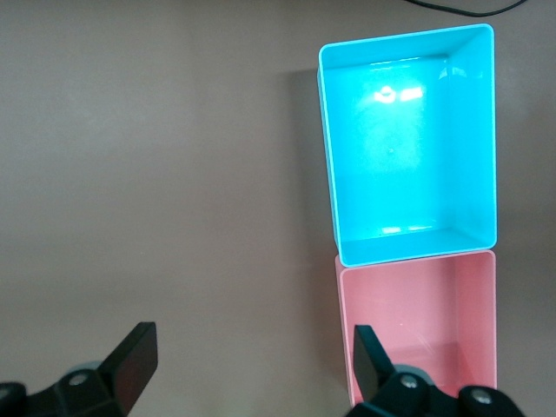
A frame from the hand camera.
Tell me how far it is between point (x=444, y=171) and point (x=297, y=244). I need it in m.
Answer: 0.289 m.
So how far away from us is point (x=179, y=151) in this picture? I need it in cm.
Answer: 57.4 cm.
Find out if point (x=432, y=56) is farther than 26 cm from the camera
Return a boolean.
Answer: True
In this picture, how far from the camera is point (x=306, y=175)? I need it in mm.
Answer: 585 mm.
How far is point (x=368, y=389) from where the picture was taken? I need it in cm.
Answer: 12.2 cm.
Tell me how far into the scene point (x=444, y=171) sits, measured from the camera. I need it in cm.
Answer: 58.8 cm.
